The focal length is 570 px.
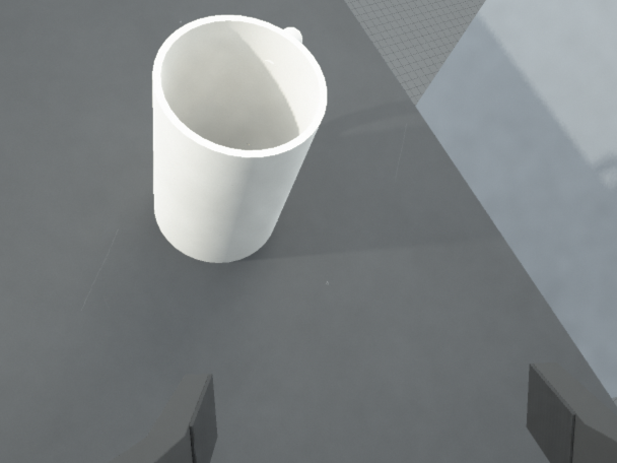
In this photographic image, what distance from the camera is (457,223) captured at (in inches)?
14.66

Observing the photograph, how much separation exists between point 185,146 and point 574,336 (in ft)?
2.604

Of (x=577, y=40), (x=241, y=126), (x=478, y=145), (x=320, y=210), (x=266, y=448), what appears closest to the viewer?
(x=266, y=448)

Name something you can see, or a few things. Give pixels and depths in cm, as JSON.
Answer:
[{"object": "mug", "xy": [233, 108], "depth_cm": 30.5}]

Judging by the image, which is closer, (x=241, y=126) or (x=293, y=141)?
(x=293, y=141)

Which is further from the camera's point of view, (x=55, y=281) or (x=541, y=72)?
(x=541, y=72)

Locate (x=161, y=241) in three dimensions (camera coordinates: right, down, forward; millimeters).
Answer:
(-83, 5, 319)

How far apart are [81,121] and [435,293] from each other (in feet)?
0.780

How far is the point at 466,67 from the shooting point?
2.762ft

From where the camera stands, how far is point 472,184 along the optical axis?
3.030 ft

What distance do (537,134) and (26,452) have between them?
0.717 metres

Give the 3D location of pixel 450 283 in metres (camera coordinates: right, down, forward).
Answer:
(0.088, 0.033, 0.352)

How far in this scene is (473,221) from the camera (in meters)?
0.376

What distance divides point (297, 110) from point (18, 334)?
0.583 ft

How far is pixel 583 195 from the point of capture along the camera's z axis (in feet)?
2.449

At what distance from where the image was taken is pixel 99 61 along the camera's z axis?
359mm

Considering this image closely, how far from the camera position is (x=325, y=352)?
0.315m

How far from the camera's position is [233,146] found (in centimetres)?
33.7
